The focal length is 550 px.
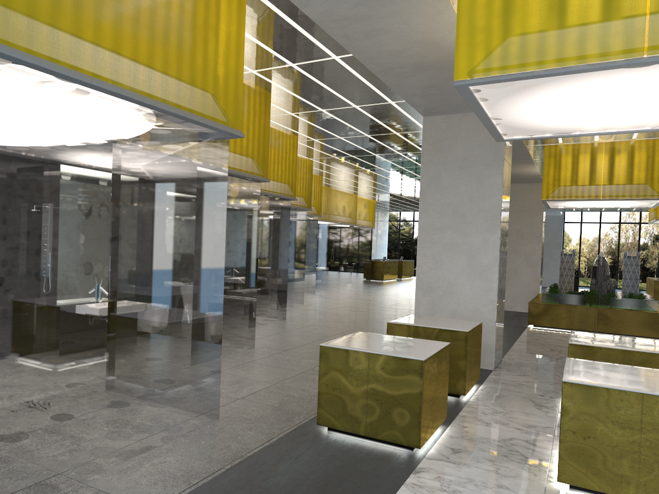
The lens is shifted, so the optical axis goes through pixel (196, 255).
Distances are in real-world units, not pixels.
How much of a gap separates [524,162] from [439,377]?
13627 millimetres

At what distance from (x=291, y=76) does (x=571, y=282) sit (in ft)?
47.1

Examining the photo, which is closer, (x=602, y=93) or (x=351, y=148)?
(x=602, y=93)

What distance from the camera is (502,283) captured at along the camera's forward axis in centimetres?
1188

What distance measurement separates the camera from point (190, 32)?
253 inches

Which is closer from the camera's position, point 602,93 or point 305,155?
point 602,93

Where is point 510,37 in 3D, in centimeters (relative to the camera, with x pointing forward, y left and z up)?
(535, -307, 212)

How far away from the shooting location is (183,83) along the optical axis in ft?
20.8

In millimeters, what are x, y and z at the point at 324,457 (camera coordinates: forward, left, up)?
(6323, -1472, -2323)

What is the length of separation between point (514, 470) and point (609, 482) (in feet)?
3.01

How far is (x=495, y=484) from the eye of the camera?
5754mm

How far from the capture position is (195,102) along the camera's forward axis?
6.56m

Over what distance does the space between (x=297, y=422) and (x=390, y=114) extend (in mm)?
9631

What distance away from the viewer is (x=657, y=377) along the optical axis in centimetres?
586

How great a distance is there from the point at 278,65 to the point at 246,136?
1.70 metres

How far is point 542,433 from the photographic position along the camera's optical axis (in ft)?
24.3

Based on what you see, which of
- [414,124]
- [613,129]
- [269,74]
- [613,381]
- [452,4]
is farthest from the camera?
[414,124]

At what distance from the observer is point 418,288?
480 inches

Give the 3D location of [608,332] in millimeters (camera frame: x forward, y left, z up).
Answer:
(16815, -12618, -2374)

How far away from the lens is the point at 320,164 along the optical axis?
77.1 ft

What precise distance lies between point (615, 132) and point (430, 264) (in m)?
4.93

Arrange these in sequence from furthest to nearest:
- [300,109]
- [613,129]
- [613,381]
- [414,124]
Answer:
[414,124]
[300,109]
[613,129]
[613,381]

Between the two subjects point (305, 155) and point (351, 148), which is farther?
point (305, 155)
